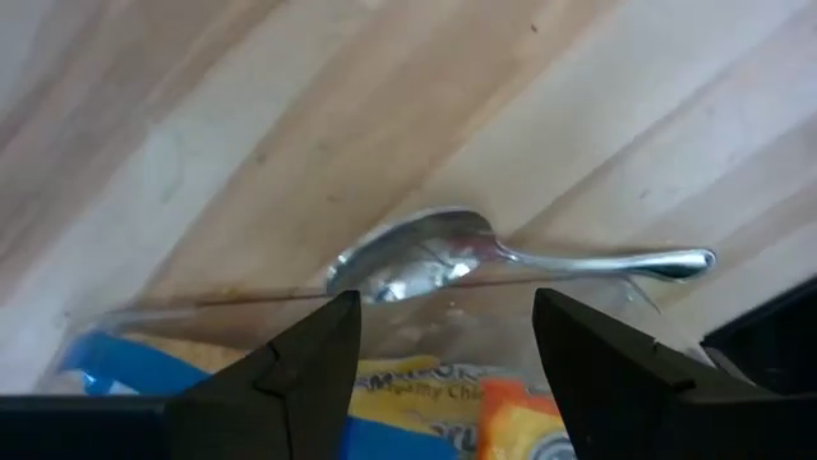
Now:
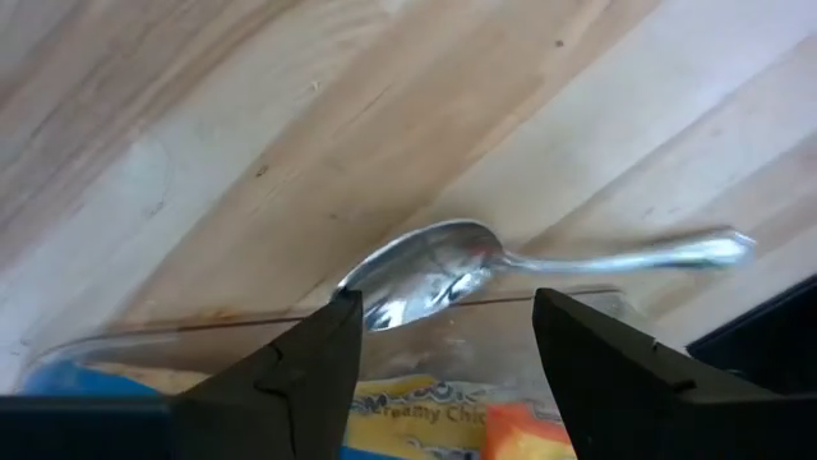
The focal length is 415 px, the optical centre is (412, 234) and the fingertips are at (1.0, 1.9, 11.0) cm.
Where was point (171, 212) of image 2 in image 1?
[184, 197]
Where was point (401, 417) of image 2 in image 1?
[405, 393]
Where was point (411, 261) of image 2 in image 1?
[406, 249]
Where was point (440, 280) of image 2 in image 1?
[435, 267]
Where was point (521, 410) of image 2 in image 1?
[517, 388]
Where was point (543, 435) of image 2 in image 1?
[536, 410]
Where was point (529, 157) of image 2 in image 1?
[516, 139]
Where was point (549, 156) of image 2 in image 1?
[536, 138]
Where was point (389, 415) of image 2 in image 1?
[394, 392]
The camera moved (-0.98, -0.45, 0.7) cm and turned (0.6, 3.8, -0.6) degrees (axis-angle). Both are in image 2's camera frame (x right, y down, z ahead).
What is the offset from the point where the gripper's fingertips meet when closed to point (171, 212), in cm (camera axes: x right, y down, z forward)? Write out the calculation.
Match in image 1: (184, 197)
Lens distortion: small
With the camera's turn undone = (184, 197) rotated by (-0.6, -3.8, 0.6) degrees = (147, 197)
Disparity in x = 147 - 171 = -24 px
Pixels from centre = 147 - 412 = -265 px
Depth = (focal length · move right - pixels from centre · move ahead) / disparity = (415 · (-0.98) - (-265) · 0.7) / (-24) = (-406.7 - (-185.5)) / (-24) = -221.2 / (-24) = 9.2 cm
Right of the camera = (x - centre x) · depth / focal length = (171 - 412) · 9.2 / 415 = -5.3 cm
Down from the camera = (y - centre y) · depth / focal length = (212 - 234) · 9.2 / 415 = -0.5 cm
Offset = (right, down, depth) - fingertips = (-5.3, -0.5, 9.2) - (1.0, 1.9, 11.0) = (-6.3, -2.4, -1.8) cm
Between the fingers? no
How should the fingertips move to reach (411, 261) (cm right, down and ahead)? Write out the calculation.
Match in image 1: (406, 249)
Lens distortion: small
With the camera's turn undone = (406, 249) rotated by (-0.6, -3.8, 0.6) degrees = (378, 253)
Disparity in x = 378 - 411 = -33 px
Pixels from centre = 378 - 412 = -34 px
Depth = (focal length · move right - pixels from centre · move ahead) / disparity = (415 · (-0.98) - (-34) · 0.7) / (-33) = (-406.7 - (-23.8)) / (-33) = -382.9 / (-33) = 11.6 cm
Right of the camera = (x - centre x) · depth / focal length = (411 - 412) · 11.6 / 415 = 0.0 cm
Down from the camera = (y - centre y) · depth / focal length = (261 - 234) · 11.6 / 415 = 0.8 cm
Offset = (right, down, depth) - fingertips = (0.0, 0.8, 11.6) - (1.0, 1.9, 11.0) = (-1.0, -1.1, 0.6) cm
Between the fingers? maybe
